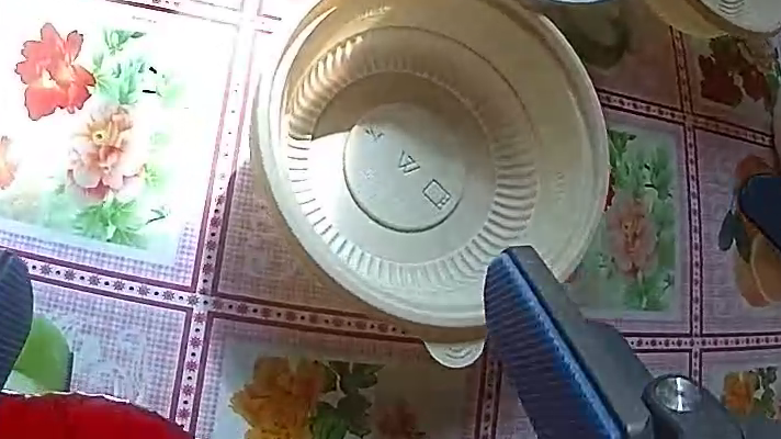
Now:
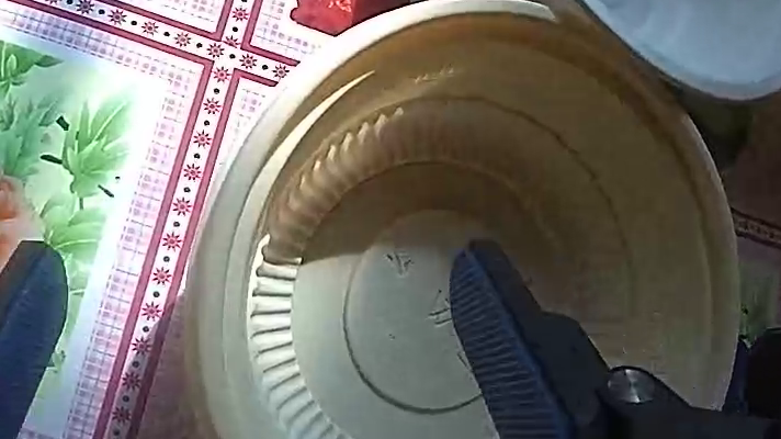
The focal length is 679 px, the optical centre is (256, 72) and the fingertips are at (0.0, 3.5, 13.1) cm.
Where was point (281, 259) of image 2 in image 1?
[299, 137]
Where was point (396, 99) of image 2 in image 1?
[354, 31]
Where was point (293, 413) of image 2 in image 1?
[321, 231]
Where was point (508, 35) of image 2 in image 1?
out of view
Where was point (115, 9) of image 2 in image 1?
[175, 0]
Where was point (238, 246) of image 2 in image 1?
[271, 132]
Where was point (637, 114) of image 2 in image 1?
[513, 22]
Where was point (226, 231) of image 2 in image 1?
[262, 124]
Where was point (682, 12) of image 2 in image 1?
out of view
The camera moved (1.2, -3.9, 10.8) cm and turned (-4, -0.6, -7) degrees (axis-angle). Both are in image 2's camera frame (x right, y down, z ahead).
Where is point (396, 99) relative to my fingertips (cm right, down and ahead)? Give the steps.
In image 1: (354, 31)
Lens distortion: small
Without the rotation = (354, 31) rotated by (4, 0.6, 7) degrees = (369, -4)
Shift in y = -4 - 99 = -103 px
Pixels from centre = -4 - 72 = -76 px
Depth = (focal length × move down - pixels from centre × move ahead) / shift = (679 × (-3.9) - (-76) × 10.8) / (-103) = (-2648.1 - (-820.8)) / (-103) = -1827.3 / (-103) = 17.7 cm
Right of the camera = (x - centre x) × depth / focal length = (396 - 256) × 17.7 / 679 = 3.6 cm
Down from the camera = (y - centre y) × depth / focal length = (99 - 72) × 17.7 / 679 = 0.7 cm
From the fingertips = (right, down, depth) - fingertips = (3.6, 0.7, 17.7) - (0.0, 3.5, 13.1) = (3.6, -2.8, 4.6) cm
Between the fingers? no
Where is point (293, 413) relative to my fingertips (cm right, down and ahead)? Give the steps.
In image 1: (321, 231)
Lens distortion: too large to triangulate
Depth ≈ 15.4 cm
Right of the camera ≈ 0.9 cm
Down from the camera ≈ 8.5 cm
From the fingertips = (right, down, depth) - fingertips = (0.9, 8.5, 15.4) - (0.0, 3.5, 13.1) = (0.9, 5.0, 2.3) cm
Between the fingers? no
